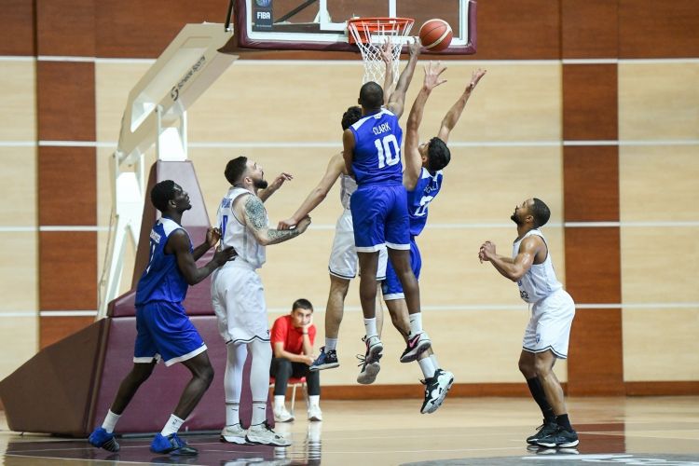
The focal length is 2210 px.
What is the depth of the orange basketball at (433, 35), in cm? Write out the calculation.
Edge pixels: (418, 35), (453, 35)
Actual size ≈ 26.3 cm
Size in the image = 453 - 418 = 35 px
Distance from the camera = focal length × actual size / size in the image = 2210 × 26.3 / 35 = 1660.7 cm
